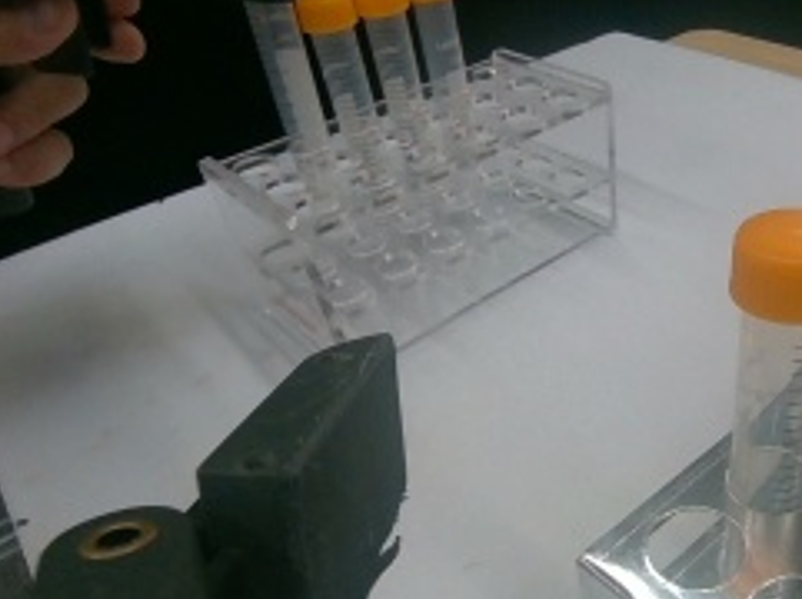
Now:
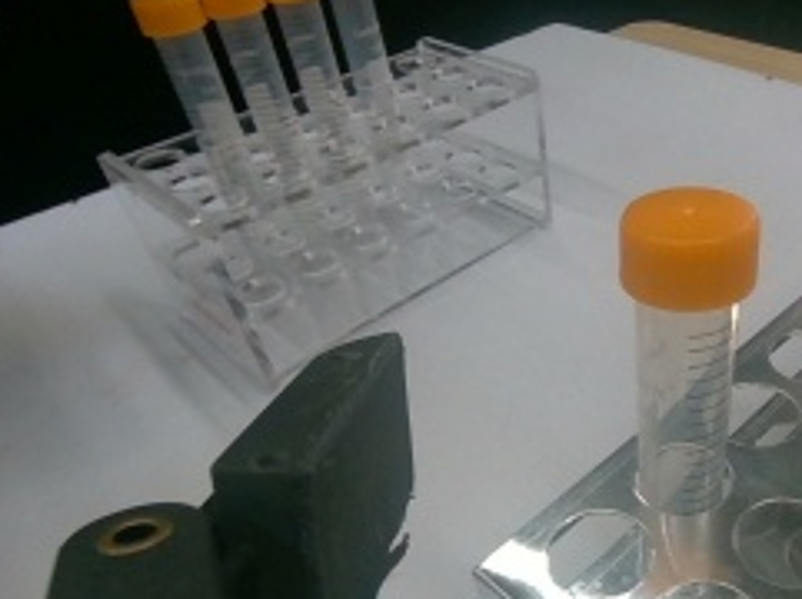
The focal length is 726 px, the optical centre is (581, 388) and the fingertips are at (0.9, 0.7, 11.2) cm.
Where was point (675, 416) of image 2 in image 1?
[769, 422]
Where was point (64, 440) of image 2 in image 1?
[161, 427]
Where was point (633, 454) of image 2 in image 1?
[725, 455]
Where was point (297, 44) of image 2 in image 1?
[383, 56]
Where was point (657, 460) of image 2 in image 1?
[749, 462]
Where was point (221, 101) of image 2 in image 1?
[313, 110]
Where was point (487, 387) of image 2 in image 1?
[558, 388]
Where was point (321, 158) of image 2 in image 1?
[404, 165]
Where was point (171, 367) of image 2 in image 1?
[257, 361]
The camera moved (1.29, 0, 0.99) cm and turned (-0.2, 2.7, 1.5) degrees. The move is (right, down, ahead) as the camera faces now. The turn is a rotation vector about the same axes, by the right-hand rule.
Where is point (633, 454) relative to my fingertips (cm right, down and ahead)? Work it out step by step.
In image 1: (725, 455)
Lens distortion: small
Corrected for the turn = (725, 455) rotated by (0.2, -2.7, -1.5) degrees = (691, 449)
Parallax in x = 691 - 633 = 58 px
Pixels from centre = 691 - 581 = 110 px
Depth = (focal length * move right - pixels from centre * move ahead) / parallax = (726 * 1.29 - 110 * 0.99) / 58 = (936.54 - 108.9) / 58 = 827.64 / 58 = 14.3 cm
Right of the camera = (x - centre x) * depth / focal length = (633 - 581) * 14.3 / 726 = 1.0 cm
Down from the camera = (y - centre y) * depth / focal length = (454 - 388) * 14.3 / 726 = 1.3 cm
Offset = (right, down, depth) - fingertips = (1.0, 1.3, 14.3) - (0.9, 0.7, 11.2) = (0.1, 0.6, 3.1) cm
Between the fingers? no
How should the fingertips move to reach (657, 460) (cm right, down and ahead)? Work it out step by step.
In image 1: (749, 462)
Lens distortion: small
Corrected for the turn = (749, 462) rotated by (0.2, -2.7, -1.5) degrees = (715, 455)
Parallax in x = 715 - 657 = 58 px
Pixels from centre = 715 - 581 = 134 px
Depth = (focal length * move right - pixels from centre * move ahead) / parallax = (726 * 1.29 - 134 * 0.99) / 58 = (936.54 - 132.66) / 58 = 803.88 / 58 = 13.9 cm
Right of the camera = (x - centre x) * depth / focal length = (657 - 581) * 13.9 / 726 = 1.5 cm
Down from the camera = (y - centre y) * depth / focal length = (460 - 388) * 13.9 / 726 = 1.4 cm
Offset = (right, down, depth) - fingertips = (1.5, 1.4, 13.9) - (0.9, 0.7, 11.2) = (0.6, 0.7, 2.7) cm
Between the fingers? no
